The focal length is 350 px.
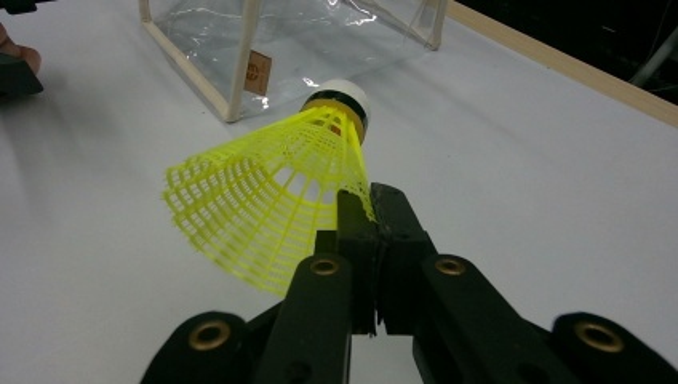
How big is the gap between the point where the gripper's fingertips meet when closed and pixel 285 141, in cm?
3.5

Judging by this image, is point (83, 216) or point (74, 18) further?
point (74, 18)

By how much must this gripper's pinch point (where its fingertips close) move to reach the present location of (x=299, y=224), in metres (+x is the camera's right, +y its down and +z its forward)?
(-0.026, 0.009, 0.045)

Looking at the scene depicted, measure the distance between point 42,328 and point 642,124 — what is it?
467 mm

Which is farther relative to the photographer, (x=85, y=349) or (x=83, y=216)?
(x=83, y=216)

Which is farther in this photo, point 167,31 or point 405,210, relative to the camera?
point 167,31

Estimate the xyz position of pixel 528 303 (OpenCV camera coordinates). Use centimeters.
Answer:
(11.0, 6.5, 19.9)

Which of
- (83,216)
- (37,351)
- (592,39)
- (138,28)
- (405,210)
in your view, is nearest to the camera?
(405,210)

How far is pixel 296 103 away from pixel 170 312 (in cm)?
19.4

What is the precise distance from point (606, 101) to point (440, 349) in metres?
0.378

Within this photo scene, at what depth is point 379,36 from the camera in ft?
1.289

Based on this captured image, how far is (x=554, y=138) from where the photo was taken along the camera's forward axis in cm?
29.5

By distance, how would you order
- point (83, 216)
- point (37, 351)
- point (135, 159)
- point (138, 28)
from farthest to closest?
1. point (138, 28)
2. point (135, 159)
3. point (83, 216)
4. point (37, 351)

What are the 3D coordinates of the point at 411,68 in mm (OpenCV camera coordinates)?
(75, -126, 353)

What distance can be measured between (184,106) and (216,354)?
0.926ft

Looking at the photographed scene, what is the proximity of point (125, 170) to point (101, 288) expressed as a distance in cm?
9.0

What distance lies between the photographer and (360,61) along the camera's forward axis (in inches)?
13.96

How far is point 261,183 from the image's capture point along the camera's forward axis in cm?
14.8

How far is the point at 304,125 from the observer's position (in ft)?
0.373

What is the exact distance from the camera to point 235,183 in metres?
0.139

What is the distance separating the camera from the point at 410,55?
0.370 meters

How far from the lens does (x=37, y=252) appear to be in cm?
20.0

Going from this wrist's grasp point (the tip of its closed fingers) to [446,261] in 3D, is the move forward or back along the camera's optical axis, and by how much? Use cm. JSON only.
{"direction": "back", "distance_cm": 3.9}

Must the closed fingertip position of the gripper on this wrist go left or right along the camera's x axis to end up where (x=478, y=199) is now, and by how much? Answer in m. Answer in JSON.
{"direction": "right", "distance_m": 0.091}

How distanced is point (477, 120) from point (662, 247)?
15.6 centimetres

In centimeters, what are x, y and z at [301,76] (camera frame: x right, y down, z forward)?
(-3.5, -11.0, 33.2)

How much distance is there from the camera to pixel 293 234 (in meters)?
0.155
